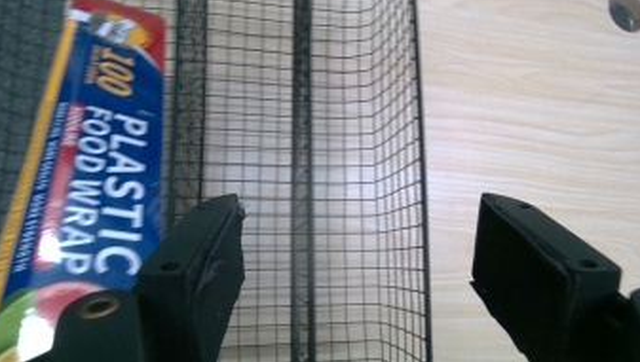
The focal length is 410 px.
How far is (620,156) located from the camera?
0.42 meters

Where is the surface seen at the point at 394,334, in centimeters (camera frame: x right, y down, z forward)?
(6.1, 12.7, 33.5)

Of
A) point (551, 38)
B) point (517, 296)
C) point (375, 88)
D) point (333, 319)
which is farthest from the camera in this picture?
point (551, 38)

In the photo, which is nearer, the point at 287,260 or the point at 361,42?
the point at 287,260

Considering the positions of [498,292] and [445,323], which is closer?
[498,292]

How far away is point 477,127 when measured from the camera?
38.7 centimetres

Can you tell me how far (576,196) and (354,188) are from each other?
0.22m

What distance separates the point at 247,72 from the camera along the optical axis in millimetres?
350

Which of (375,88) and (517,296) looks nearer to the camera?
(517,296)

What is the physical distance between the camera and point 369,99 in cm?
36.9

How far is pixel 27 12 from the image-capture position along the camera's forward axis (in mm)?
328

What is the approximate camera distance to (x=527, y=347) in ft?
0.26

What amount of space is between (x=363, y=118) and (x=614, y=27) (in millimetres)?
308

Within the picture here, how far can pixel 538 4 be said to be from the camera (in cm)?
42.8

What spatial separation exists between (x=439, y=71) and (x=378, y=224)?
158 millimetres

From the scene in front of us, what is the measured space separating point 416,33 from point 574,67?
0.863 feet

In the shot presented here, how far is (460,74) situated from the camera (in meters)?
0.39

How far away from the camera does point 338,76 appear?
0.37m

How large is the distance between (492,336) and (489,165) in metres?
0.15

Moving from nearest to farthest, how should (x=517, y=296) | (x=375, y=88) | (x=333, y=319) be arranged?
(x=517, y=296) → (x=333, y=319) → (x=375, y=88)

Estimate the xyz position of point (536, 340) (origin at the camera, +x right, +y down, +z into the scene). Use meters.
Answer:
(0.041, 0.030, 0.076)

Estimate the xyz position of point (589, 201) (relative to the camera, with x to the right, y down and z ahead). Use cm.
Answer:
(26.2, 2.0, 39.8)

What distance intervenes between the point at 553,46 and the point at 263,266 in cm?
36.3
